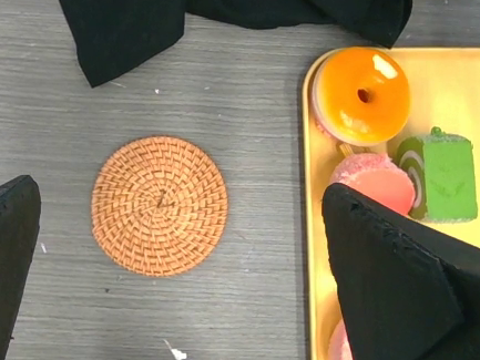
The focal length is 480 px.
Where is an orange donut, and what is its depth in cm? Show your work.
Position in the image: (360, 95)
Opposite edges: (312, 96), (409, 96)
Apparent span = 409 - 312 = 97 px
Real span ≈ 6.7 cm
Distance from the camera = focal length × real span / apparent span = 480 × 6.7 / 97 = 33.2 cm
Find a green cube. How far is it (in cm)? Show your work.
Position in the image: (436, 154)
Opposite edges: (431, 130), (440, 221)
Apparent span = √((440 - 431)² + (221 - 130)²) = 91 px
Real span ≈ 5.9 cm
Distance from the camera = focal length × real span / apparent span = 480 × 5.9 / 91 = 31.1 cm
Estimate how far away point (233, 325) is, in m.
0.34
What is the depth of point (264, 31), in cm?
35.8
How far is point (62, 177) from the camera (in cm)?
34.4
